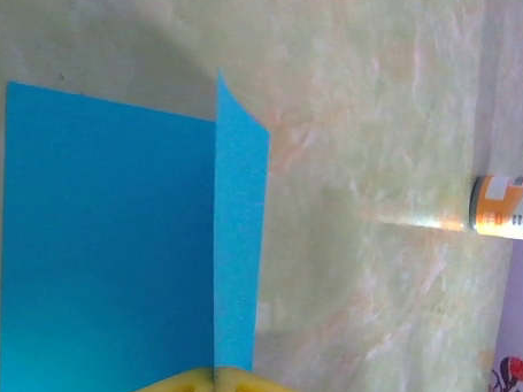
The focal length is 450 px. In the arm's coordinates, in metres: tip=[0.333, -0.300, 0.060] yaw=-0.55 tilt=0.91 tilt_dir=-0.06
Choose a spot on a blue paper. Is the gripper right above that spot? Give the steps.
Blue paper: at (118, 231)
Where the gripper would land: (92, 315)
Error right in the picture ≈ 0.008 m
Error up in the picture ≈ 0.023 m
Picture right, in the arm's axes = (cos(yaw), sin(yaw)) = (cos(-0.55), sin(-0.55)) = (0.853, -0.523)
Picture up, in the arm's axes = (-sin(yaw), cos(yaw)) = (0.523, 0.853)
Move = error right × picture right + error up × picture up = 0.008 × (0.853, -0.523) + 0.023 × (0.523, 0.853) = (0.019, 0.015) m
New position = tip + move = (0.333, -0.300) + (0.019, 0.015) = (0.352, -0.285) m
Distance to move = √(0.019² + 0.015²) = 0.024 m
Lined up (within 0.02 m)? 0.024 ≥ 0.02, so no
